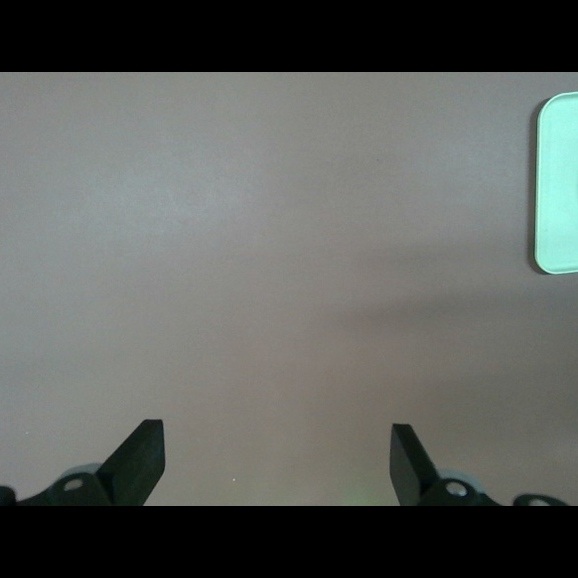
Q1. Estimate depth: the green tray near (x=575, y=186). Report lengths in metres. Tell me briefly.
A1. It's about 0.579 m away.

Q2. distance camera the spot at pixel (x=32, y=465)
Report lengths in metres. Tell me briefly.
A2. Looks like 0.683 m.

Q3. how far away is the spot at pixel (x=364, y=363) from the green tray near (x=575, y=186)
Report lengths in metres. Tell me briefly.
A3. Around 0.428 m, point to point.

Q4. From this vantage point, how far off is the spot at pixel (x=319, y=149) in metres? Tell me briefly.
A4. Somewhere near 0.581 m.

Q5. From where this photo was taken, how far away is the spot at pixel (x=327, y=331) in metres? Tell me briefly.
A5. Roughly 0.628 m.

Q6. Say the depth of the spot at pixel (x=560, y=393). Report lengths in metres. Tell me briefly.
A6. Close to 0.636 m.

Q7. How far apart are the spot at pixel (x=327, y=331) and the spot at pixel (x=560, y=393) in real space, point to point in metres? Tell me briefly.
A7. roughly 0.419 m

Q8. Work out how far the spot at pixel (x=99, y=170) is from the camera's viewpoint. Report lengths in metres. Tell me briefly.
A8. That's 0.595 m.

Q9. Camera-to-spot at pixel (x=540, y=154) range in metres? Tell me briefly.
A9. 0.572 m or so.

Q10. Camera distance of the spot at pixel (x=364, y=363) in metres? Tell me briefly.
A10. 0.636 m or so.

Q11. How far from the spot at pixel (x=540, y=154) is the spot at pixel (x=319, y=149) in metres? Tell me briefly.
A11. approx 0.337 m

